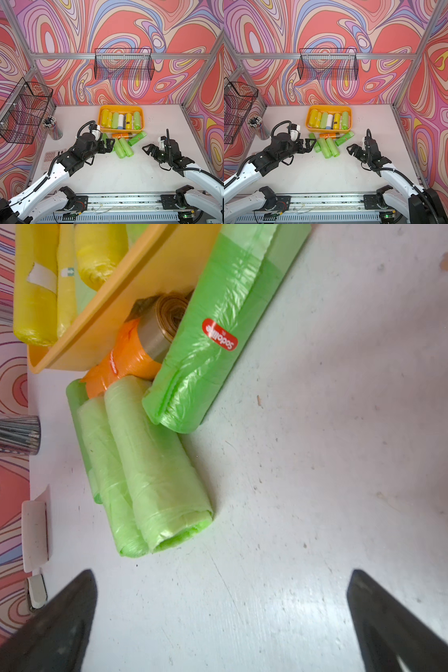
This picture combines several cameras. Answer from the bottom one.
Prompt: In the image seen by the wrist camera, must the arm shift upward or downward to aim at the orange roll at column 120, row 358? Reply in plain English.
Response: Up from the camera's view.

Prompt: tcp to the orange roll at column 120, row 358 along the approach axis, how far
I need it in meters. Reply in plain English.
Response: Approx. 0.19m.

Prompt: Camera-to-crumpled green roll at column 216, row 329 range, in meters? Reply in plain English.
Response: Maybe 0.17m.

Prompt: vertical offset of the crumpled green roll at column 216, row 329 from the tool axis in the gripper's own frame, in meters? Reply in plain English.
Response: Offset is 0.07m up.

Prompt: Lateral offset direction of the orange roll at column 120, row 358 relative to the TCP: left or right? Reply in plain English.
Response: Left!

